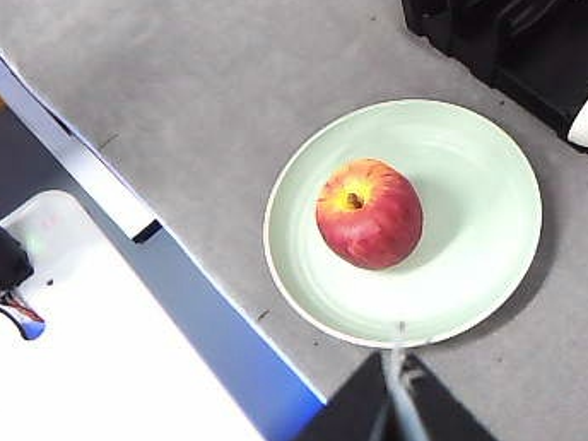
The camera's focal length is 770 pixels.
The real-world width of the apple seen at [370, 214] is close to 7.8 cm.
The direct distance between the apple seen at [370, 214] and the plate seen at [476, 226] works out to 9.1 cm.
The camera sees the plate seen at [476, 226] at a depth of 55.6 cm.
